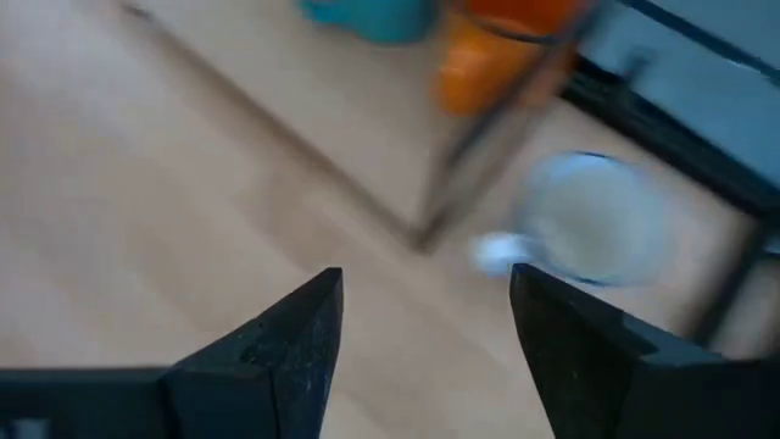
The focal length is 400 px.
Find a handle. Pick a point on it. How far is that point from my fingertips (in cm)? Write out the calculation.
Where the fingertips would meet: pixel (428, 288), depth ≈ 10.9 cm
Handle: pixel (502, 249), depth ≈ 34.4 cm
Ahead = object depth − fingertip depth = 34.4 − 10.9 = 23.5 cm
Right of the fingertips ≈ 8.7 cm
Down from the fingertips ≈ 0.6 cm
Distance = √(ahead² + right² + down²) = √(23.5² + 8.7² + 0.6²) = 25.1 cm
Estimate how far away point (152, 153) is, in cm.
37.6
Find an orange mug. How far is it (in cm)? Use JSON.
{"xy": [485, 59], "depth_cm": 28.4}
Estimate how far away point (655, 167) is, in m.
0.365
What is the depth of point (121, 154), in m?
0.376
